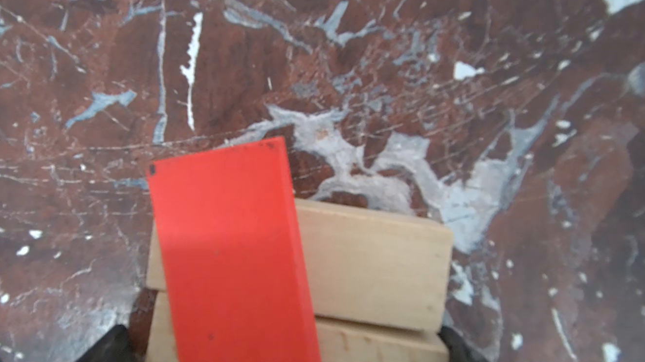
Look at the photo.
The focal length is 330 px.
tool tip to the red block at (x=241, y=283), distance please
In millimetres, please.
37
